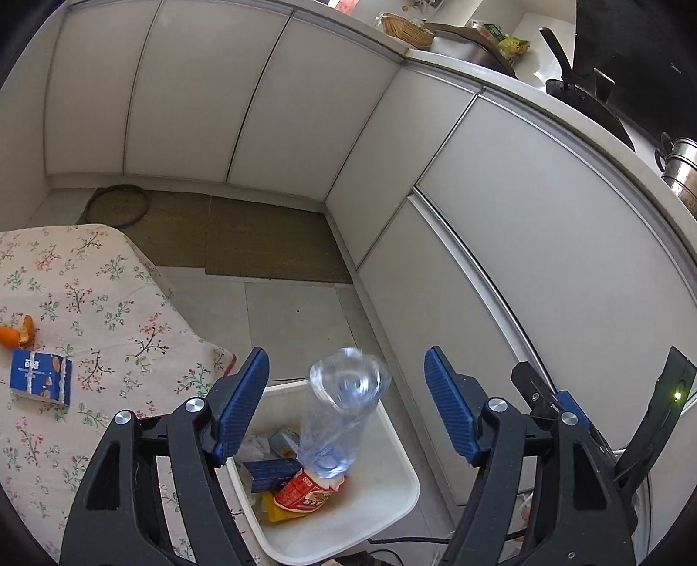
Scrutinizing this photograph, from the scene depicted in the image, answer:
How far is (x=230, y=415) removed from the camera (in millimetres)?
69

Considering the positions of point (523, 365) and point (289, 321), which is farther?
point (289, 321)

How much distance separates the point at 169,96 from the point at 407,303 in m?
0.905

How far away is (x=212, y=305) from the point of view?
61.7cm

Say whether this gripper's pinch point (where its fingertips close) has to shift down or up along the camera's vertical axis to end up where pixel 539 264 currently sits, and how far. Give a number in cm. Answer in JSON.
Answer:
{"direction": "up", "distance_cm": 6.8}

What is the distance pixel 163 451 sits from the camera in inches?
2.18

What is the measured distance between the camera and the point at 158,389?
0.227 m

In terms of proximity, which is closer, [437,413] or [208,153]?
[437,413]

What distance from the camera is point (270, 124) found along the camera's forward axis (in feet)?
2.363

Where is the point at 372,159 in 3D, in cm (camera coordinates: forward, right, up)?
(78.1, 7.7, 39.5)

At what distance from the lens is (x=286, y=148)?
81.0 cm

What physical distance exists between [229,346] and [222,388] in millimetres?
553

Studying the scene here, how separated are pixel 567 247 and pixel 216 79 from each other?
93.0 centimetres

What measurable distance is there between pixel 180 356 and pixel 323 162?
2.725ft

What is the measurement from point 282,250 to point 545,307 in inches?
29.91

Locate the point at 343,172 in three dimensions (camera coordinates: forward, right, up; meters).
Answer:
(0.933, -0.019, 0.416)

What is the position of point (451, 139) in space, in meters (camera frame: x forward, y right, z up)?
(0.527, 0.239, 0.339)

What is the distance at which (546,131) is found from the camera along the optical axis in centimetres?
33.1

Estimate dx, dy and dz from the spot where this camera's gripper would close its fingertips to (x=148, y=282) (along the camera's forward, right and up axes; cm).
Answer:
(17.1, -27.9, 3.8)

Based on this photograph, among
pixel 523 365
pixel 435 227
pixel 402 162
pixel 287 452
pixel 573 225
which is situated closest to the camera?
pixel 523 365

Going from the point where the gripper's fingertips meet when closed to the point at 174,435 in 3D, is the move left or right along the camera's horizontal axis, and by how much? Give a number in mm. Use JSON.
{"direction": "left", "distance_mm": 47}

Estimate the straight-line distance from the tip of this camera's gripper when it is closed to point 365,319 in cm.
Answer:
71.3

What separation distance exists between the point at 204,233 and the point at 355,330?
1.838 feet

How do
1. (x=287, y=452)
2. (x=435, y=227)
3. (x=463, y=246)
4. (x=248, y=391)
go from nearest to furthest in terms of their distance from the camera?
1. (x=248, y=391)
2. (x=287, y=452)
3. (x=463, y=246)
4. (x=435, y=227)

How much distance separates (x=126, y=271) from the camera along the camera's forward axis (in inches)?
11.32

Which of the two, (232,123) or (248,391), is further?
(232,123)

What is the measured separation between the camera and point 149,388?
0.222m
